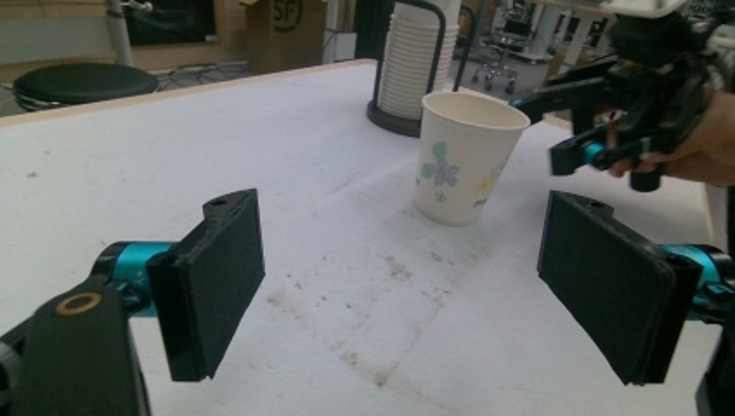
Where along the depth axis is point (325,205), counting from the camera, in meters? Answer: Approximately 0.280 m
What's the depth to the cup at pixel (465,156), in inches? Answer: Approximately 9.7 in
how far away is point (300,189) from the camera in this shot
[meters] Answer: Approximately 0.292 m
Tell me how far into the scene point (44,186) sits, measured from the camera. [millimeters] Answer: Approximately 251 mm
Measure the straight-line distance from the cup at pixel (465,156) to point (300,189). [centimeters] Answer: Approximately 12.6 cm
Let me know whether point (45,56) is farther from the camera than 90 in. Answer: No
